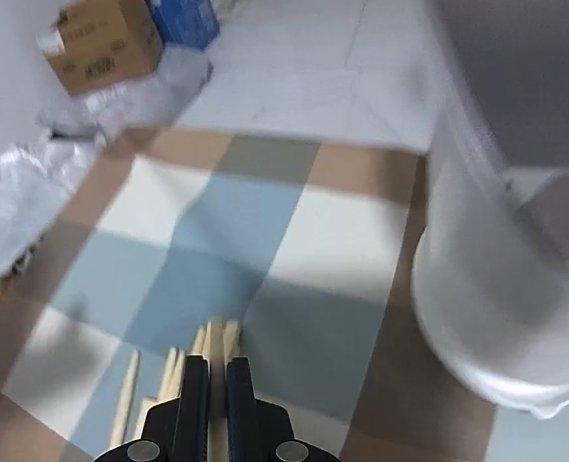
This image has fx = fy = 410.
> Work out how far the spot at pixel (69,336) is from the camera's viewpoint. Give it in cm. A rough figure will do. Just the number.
20
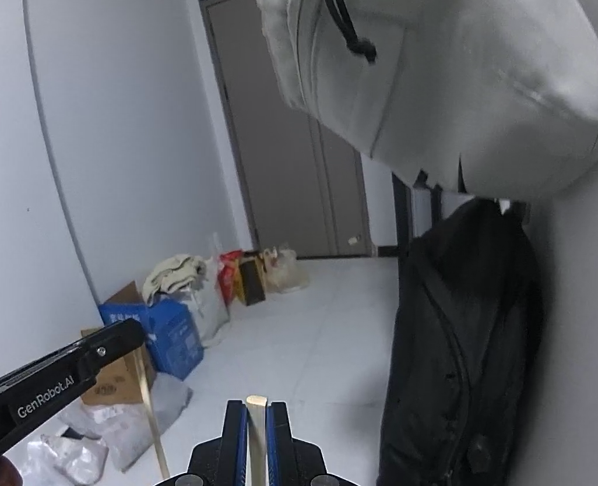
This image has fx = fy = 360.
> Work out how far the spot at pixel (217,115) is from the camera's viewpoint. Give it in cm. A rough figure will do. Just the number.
232
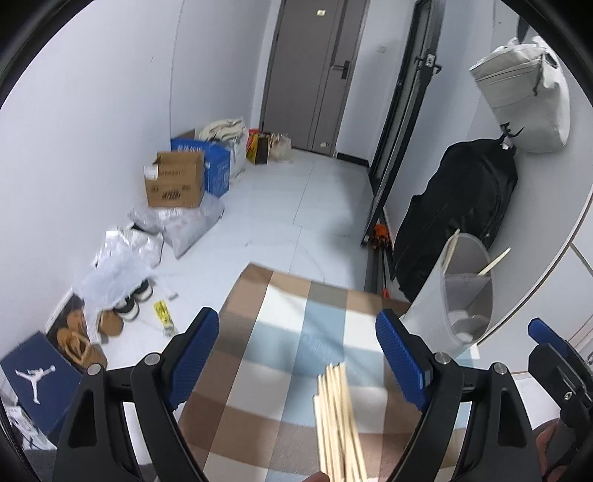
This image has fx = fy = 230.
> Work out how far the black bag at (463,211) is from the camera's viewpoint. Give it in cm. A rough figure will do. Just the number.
38
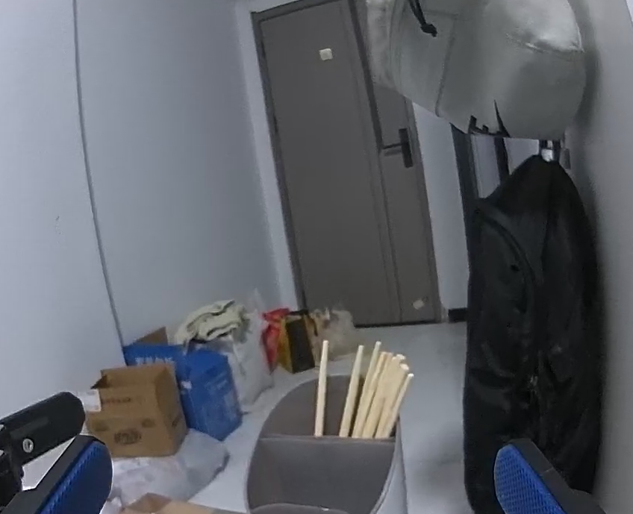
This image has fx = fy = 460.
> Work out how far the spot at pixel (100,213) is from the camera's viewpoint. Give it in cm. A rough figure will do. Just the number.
142
